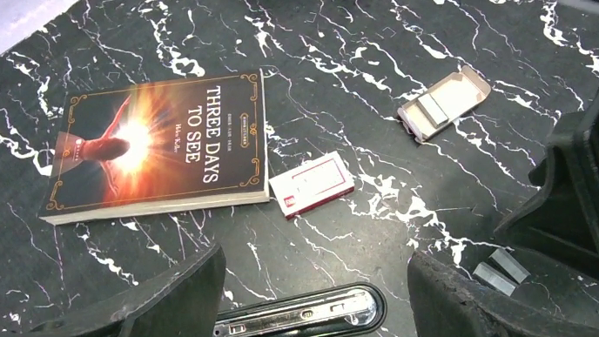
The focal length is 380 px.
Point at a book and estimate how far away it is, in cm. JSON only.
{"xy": [160, 151], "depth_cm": 35.9}
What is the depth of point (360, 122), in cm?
36.9
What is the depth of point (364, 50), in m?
0.396
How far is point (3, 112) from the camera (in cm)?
40.2
